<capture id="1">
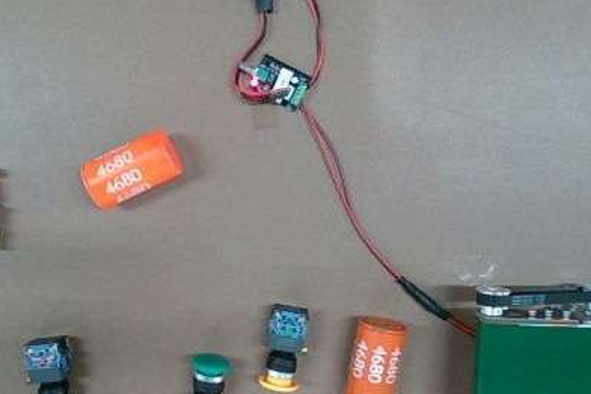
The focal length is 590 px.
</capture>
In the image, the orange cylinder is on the left.
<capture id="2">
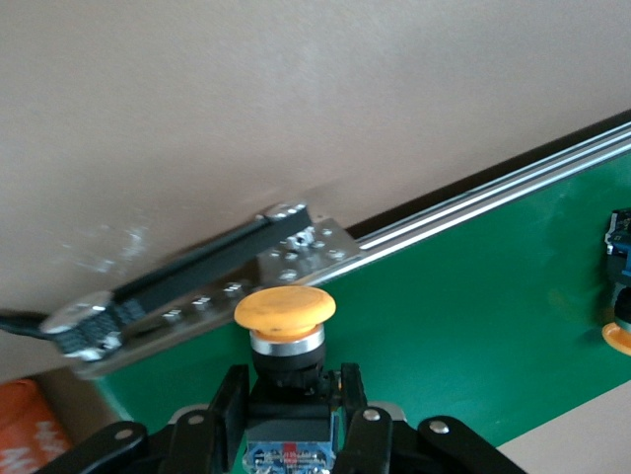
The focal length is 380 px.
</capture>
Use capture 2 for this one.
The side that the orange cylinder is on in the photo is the left.
